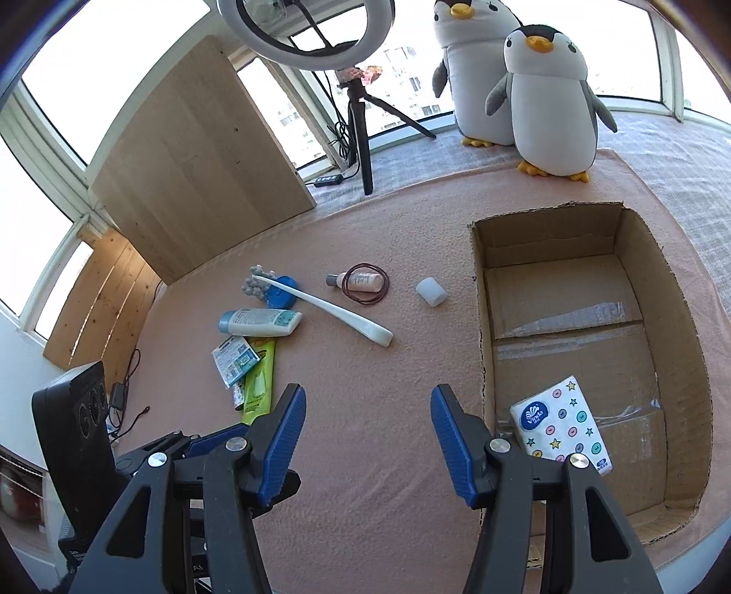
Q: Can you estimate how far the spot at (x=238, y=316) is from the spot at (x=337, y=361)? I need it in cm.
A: about 17 cm
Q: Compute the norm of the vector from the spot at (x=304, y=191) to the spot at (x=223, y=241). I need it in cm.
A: about 24 cm
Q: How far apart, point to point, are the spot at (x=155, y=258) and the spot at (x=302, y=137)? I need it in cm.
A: about 52 cm
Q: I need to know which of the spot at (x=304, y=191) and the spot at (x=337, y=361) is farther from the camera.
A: the spot at (x=304, y=191)
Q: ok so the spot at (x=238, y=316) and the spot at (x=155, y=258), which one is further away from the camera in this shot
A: the spot at (x=155, y=258)
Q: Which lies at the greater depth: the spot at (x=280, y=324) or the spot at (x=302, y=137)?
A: the spot at (x=302, y=137)
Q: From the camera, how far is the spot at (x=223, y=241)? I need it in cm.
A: about 56 cm
